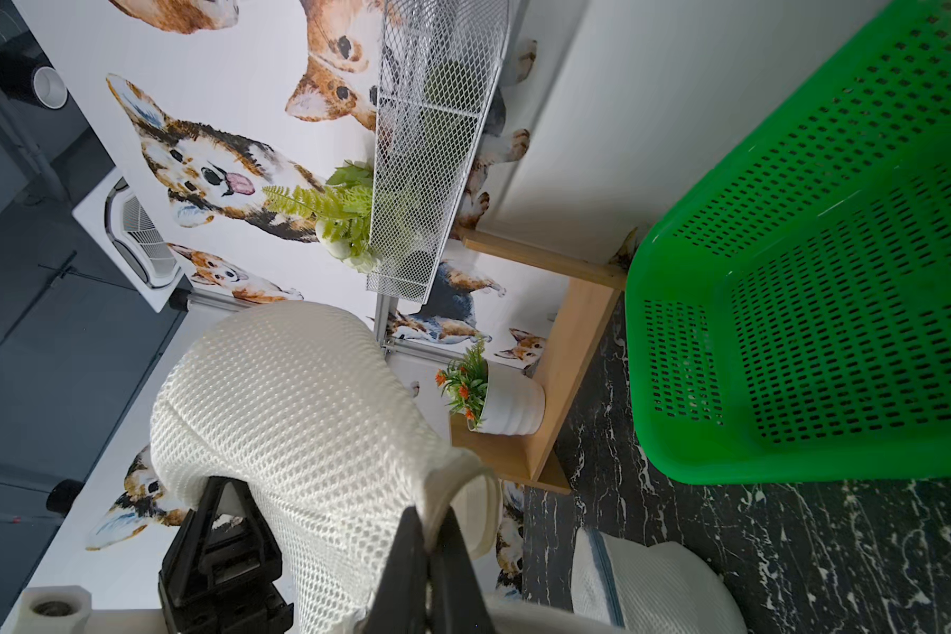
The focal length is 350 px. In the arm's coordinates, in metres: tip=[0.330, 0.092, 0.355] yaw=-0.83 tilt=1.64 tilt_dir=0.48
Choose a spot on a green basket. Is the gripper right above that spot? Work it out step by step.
Green basket: pixel (790, 276)
Going straight down, the gripper lands: right of the picture
Error right in the picture: about 0.133 m, after correcting for the viewing angle (in raw pixels, the point is left of the landing spot)
Error up in the picture: about 0.266 m
Picture right, in the arm's axes = (cos(yaw), sin(yaw)) = (cos(-0.83), sin(-0.83)) = (0.675, -0.738)
Picture up, in the arm's axes = (-sin(yaw), cos(yaw)) = (0.738, 0.675)
Move = error right * picture right + error up * picture up = 0.133 * (0.675, -0.738) + 0.266 * (0.738, 0.675) = (0.286, 0.081) m
New position = tip + move = (0.330, 0.092) + (0.286, 0.081) = (0.616, 0.173) m
Length of the move = sqrt(0.286^2 + 0.081^2) = 0.297 m
Lined up (within 0.02 m)? 0.297 >= 0.02, so no
